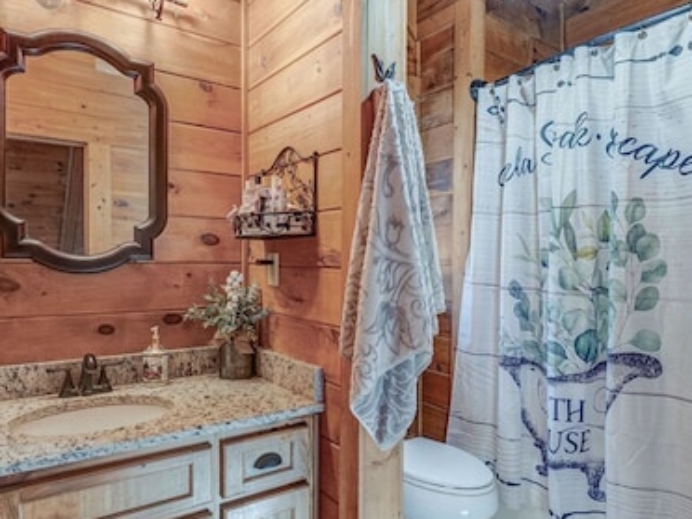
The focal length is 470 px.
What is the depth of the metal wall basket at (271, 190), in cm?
155.1
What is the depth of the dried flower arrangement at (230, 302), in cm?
173.6
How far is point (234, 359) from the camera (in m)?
1.75
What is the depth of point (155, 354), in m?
1.70
